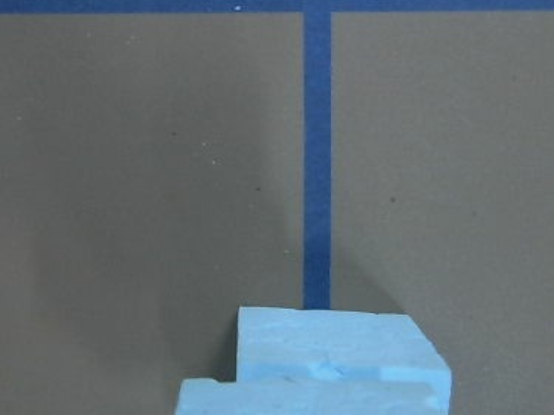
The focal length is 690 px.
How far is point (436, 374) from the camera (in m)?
0.195
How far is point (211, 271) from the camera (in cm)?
25.2
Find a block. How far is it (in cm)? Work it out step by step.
Location: (327, 346)
Edges: (239, 335), (448, 366)
Size in the image = √((448 − 239)² + (366 − 335)²) = 211 px
Real size ≈ 6.5 cm
Distance = focal length × real size / size in the image = 690 × 6.5 / 211 = 21.3 cm
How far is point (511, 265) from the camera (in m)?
0.254
